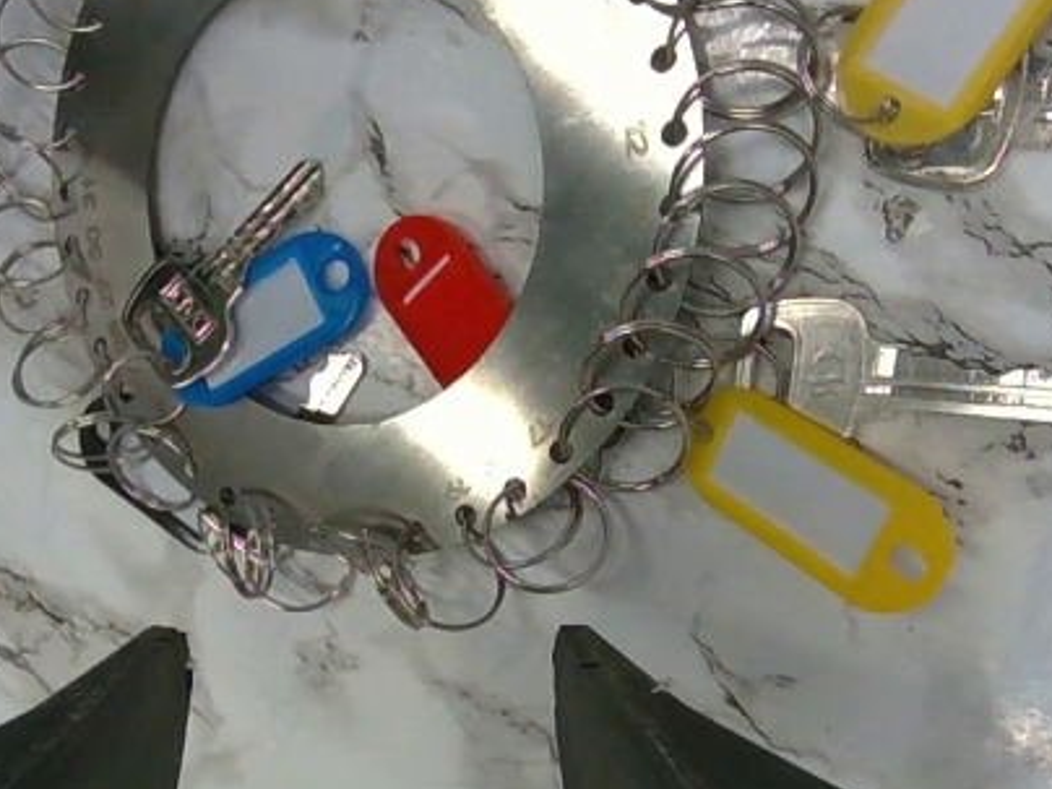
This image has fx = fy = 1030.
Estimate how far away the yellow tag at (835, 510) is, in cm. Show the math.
Physical size ≈ 4.6 cm
Endpoints: (703, 417), (941, 585)
Apparent size = √((941 − 703)² + (585 − 417)²) = 291 px
Distance = focal length × physical size / apparent size = 1030 × 4.6 / 291 = 16.3 cm
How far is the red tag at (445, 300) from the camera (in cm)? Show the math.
Physical size ≈ 3.0 cm
Endpoints: (391, 228), (485, 353)
Apparent size = √((485 − 391)² + (353 − 228)²) = 156 px
Distance = focal length × physical size / apparent size = 1030 × 3.0 / 156 = 19.8 cm
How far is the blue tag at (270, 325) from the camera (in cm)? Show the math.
Physical size ≈ 1.9 cm
Endpoints: (246, 285), (295, 365)
Apparent size = √((295 − 246)² + (365 − 285)²) = 94 px
Distance = focal length × physical size / apparent size = 1030 × 1.9 / 94 = 20.8 cm
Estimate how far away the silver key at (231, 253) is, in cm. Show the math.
Physical size ≈ 4.9 cm
Endpoints: (157, 353), (298, 165)
Apparent size = √((298 − 157)² + (353 − 165)²) = 235 px
Distance = focal length × physical size / apparent size = 1030 × 4.9 / 235 = 21.5 cm
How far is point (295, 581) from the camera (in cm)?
22.6
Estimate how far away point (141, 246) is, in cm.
21.7
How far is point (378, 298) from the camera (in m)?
0.20
